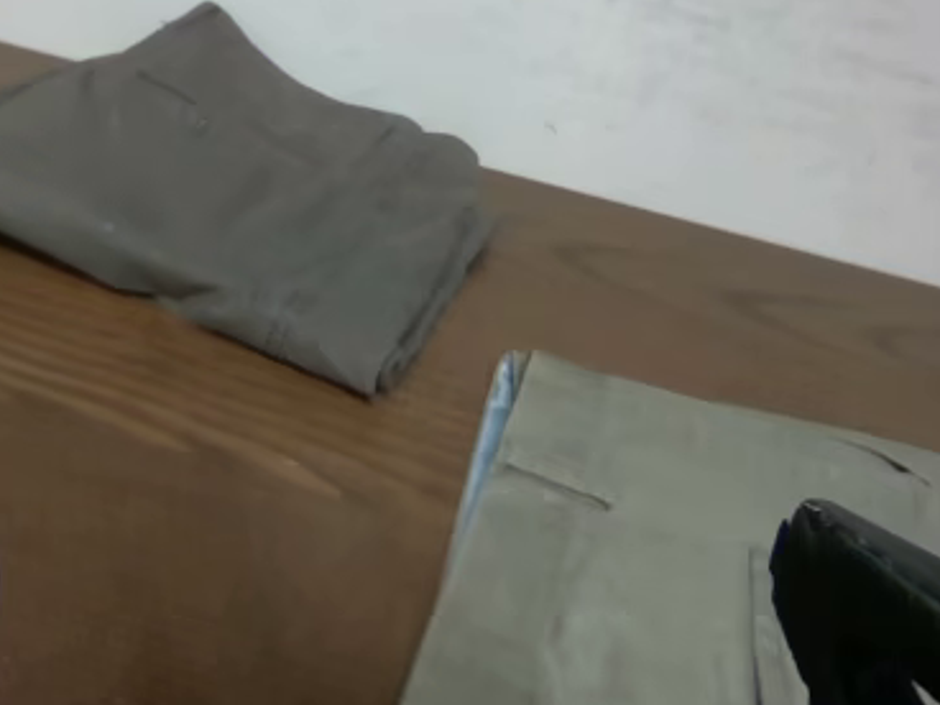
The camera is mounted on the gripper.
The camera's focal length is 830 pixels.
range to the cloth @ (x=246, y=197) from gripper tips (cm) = 36.4
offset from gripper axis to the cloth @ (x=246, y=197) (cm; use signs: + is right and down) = (-7.5, 9.4)
